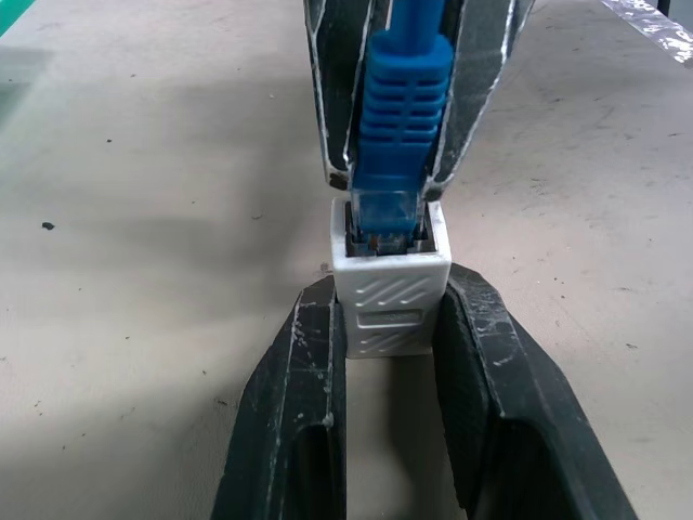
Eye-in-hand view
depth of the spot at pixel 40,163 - 13.9 cm
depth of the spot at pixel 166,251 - 11.2 cm
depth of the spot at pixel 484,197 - 12.3 cm
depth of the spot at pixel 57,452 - 8.2 cm
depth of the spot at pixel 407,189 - 6.8 cm
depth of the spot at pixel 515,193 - 12.3 cm
